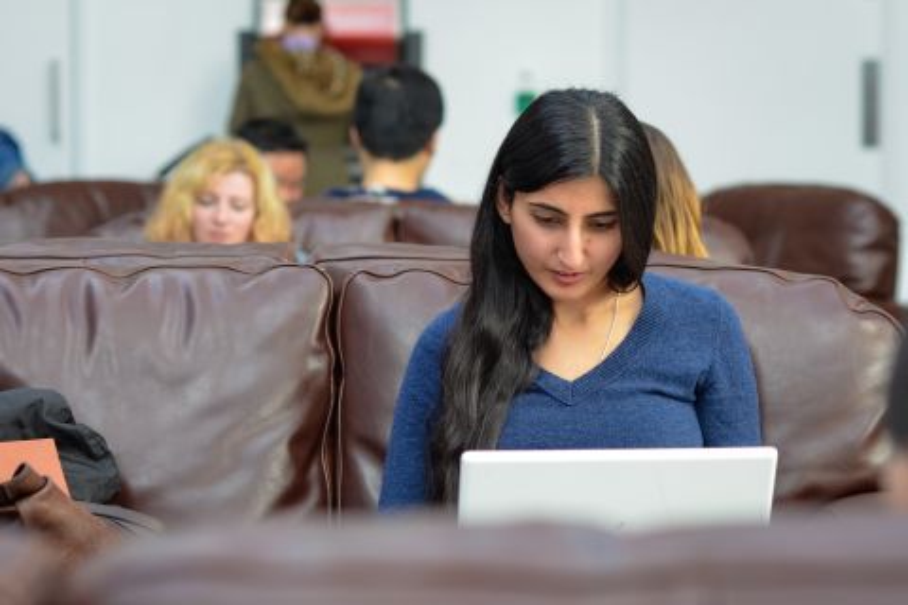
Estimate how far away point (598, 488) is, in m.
2.387
